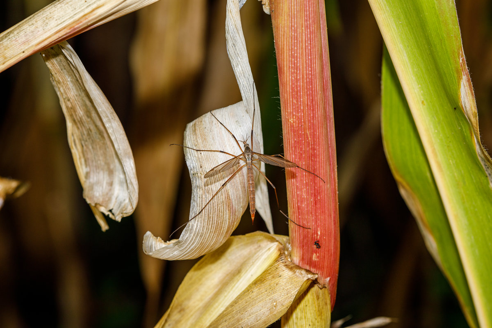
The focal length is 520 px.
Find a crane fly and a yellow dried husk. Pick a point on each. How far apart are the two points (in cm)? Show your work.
Crane fly: pixel (249, 165), depth: about 20.6 cm
Yellow dried husk: pixel (94, 137), depth: about 19.6 cm
Offset in the image plane: about 6.0 cm
Depth offset = 20.6 - 19.6 = 1.0 cm
Distance = sqrt(offset in the image plane^2 + depth offset^2) = sqrt(6.0^2 + 1.0^2) = 6.1 cm
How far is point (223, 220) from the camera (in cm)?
17.4
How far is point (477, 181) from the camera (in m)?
0.178
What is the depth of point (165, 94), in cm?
26.2
